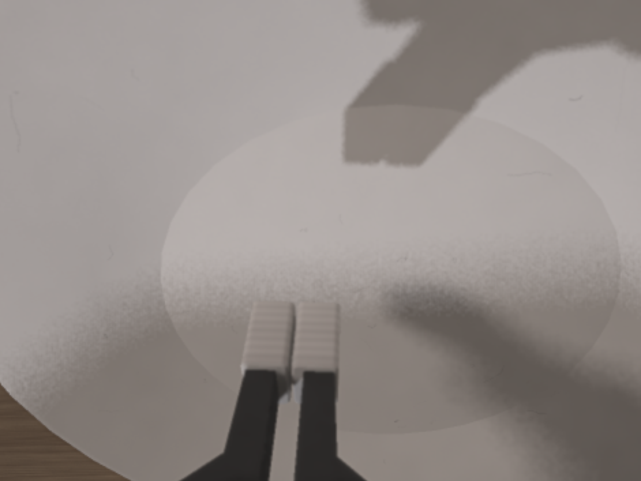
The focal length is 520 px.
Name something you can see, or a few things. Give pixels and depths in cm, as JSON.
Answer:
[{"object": "plate", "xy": [385, 179], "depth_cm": 12.9}]

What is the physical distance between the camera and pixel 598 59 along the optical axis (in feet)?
0.329

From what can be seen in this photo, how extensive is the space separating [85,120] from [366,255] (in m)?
0.076

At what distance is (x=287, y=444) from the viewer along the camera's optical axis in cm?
20.2

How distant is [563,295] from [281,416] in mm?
110

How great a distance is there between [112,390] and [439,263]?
11.7 centimetres

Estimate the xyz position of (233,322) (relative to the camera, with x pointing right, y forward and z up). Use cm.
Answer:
(-2.7, 16.6, -2.6)

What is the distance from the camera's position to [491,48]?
103mm

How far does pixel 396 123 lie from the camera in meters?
0.120

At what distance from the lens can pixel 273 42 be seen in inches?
4.09

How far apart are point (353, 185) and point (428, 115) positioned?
25 mm

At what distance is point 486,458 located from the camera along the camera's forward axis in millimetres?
196

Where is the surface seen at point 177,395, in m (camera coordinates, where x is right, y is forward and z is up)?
(-0.051, 0.185, -0.056)

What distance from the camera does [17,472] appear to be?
252 millimetres

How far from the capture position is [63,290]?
14.8 centimetres
